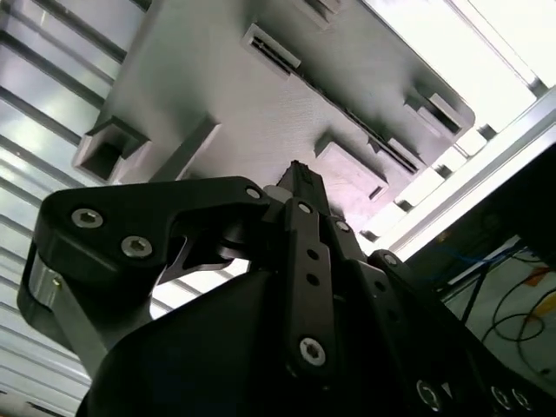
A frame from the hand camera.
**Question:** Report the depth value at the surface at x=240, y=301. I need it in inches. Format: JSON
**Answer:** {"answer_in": 3.1}

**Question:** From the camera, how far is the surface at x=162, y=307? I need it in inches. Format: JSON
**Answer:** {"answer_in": 14.2}

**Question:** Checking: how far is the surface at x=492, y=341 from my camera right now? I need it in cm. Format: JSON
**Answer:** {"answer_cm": 139.7}

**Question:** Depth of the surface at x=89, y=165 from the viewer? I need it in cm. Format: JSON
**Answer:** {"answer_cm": 23.5}

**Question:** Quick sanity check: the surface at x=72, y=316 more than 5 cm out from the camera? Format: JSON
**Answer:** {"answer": true}

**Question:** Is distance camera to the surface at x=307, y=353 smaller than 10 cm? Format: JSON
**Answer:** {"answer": true}

